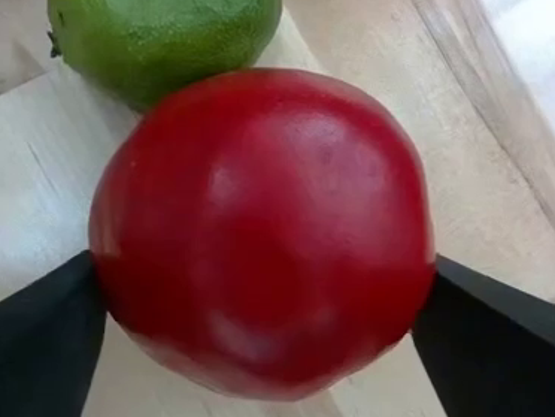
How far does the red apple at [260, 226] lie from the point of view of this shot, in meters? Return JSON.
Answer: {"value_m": 0.077}
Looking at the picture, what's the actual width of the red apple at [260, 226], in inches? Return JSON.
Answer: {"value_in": 2.5}
